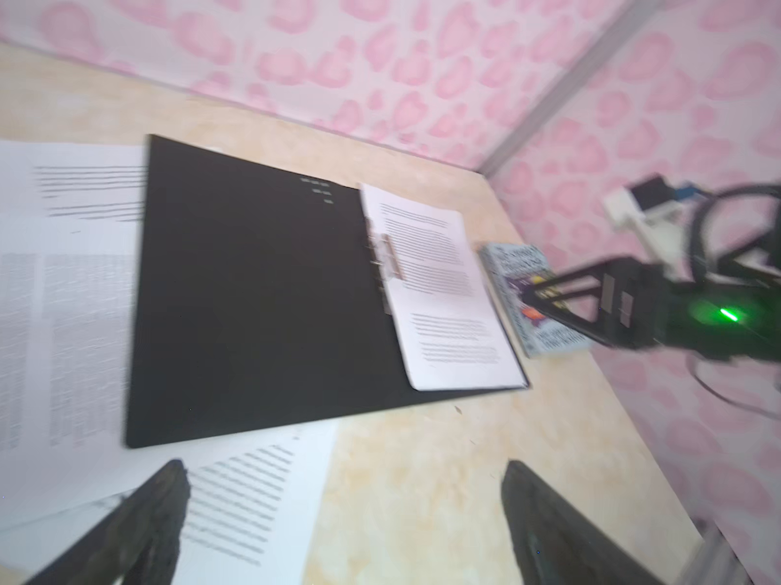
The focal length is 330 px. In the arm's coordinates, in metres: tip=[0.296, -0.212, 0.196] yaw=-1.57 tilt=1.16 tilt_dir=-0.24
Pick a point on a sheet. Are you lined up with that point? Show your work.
Sheet: at (456, 348)
Where the gripper would land if lowered straight down: (212, 522)
Gap right in the picture ≈ 0.268 m
Gap up in the picture ≈ 0.181 m
Picture right, in the arm's axes = (cos(yaw), sin(yaw)) = (cos(-1.57), sin(-1.57)) = (0.001, -1.000)
Picture up, in the arm's axes = (-sin(yaw), cos(yaw)) = (1.000, 0.001)
Move = gap right × picture right + gap up × picture up = 0.268 × (0.001, -1.000) + 0.181 × (1.000, 0.001) = (0.181, -0.268) m
Goal = tip + move = (0.296, -0.212) + (0.181, -0.268) = (0.477, -0.480) m
Length of the move = √(0.181² + (-0.268)²) = 0.323 m
Lined up (within 0.02 m)? 0.323 ≥ 0.02, so no
